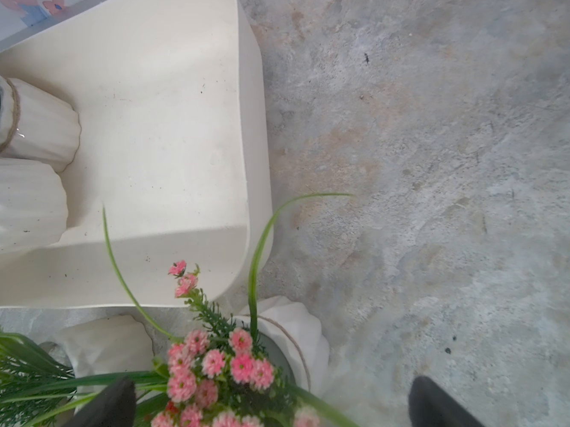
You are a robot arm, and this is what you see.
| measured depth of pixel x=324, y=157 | 271 mm. |
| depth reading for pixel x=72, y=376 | 237 mm. |
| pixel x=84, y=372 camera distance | 235 mm. |
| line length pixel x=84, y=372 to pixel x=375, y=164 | 302 mm. |
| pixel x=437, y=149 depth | 244 mm. |
